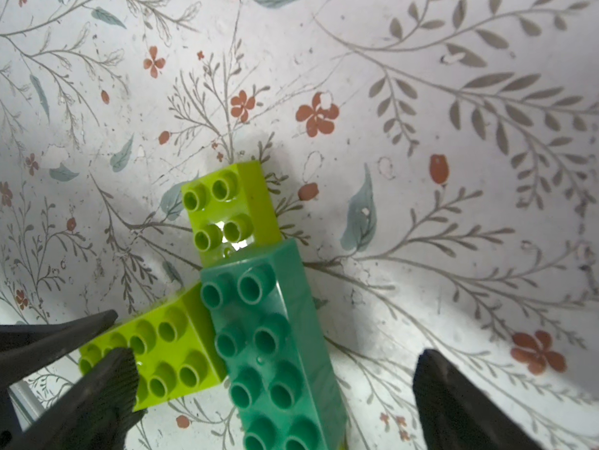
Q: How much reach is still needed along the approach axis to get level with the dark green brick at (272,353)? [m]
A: 0.010 metres
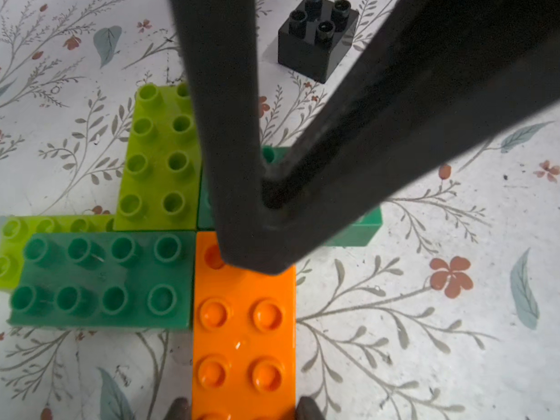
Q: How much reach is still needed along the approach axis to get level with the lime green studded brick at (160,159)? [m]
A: 0.048 metres
